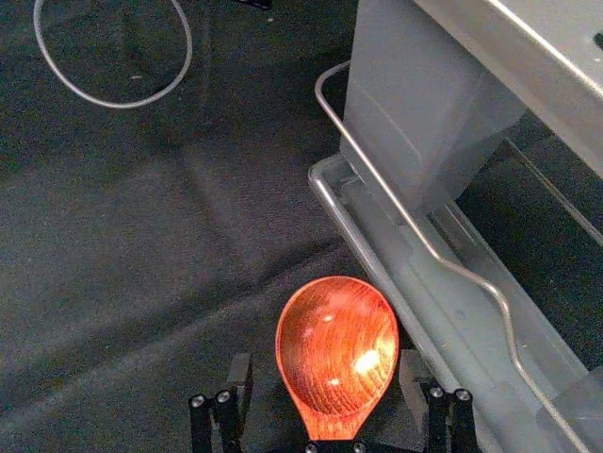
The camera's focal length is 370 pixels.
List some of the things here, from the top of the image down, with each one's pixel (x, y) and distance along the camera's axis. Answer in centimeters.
- gray plastic container: [424, 110]; 12.4 cm
- gray metal rack: [468, 318]; 20.2 cm

